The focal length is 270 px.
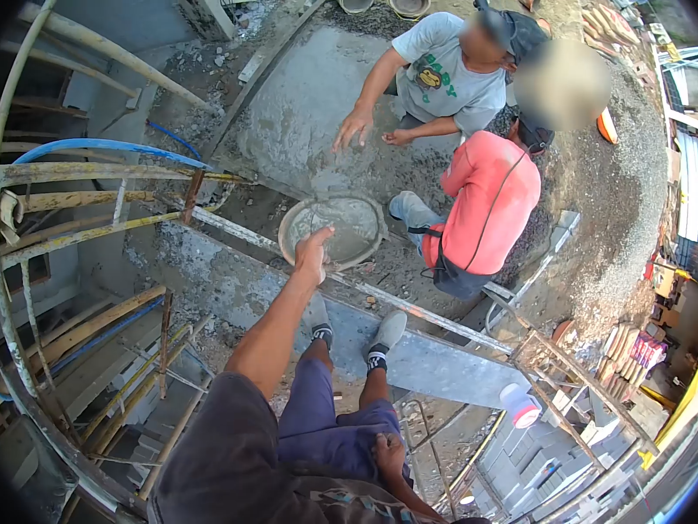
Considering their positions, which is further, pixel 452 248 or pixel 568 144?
pixel 568 144

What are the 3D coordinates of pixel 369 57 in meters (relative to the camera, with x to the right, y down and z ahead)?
(0.140, -1.428, 1.471)

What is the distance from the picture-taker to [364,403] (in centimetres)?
82.6

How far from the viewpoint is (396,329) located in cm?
104.6

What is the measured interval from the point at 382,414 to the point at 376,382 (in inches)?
7.64

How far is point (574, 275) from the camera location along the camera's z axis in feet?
7.026

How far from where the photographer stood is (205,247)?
38.73 inches

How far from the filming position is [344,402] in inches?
91.85

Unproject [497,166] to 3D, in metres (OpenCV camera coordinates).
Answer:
(0.505, -0.324, 0.771)

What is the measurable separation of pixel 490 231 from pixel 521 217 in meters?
0.153

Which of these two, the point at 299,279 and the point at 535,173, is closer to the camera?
the point at 299,279

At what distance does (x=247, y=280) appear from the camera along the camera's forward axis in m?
1.029

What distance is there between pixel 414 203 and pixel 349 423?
3.165 feet

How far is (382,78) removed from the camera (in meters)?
0.674

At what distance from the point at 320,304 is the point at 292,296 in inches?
22.11

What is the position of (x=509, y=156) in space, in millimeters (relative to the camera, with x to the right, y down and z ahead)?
(560, -362, 759)

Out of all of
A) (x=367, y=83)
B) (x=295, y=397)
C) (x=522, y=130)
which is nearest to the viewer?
(x=295, y=397)

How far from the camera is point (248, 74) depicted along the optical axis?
1.478 meters

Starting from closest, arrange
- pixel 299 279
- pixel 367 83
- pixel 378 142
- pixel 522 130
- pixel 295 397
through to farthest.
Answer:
pixel 299 279 < pixel 295 397 < pixel 367 83 < pixel 522 130 < pixel 378 142

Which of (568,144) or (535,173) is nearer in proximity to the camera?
(535,173)

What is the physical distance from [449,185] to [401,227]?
71.1 cm

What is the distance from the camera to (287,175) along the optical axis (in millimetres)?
1626

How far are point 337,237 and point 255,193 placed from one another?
4.431 ft
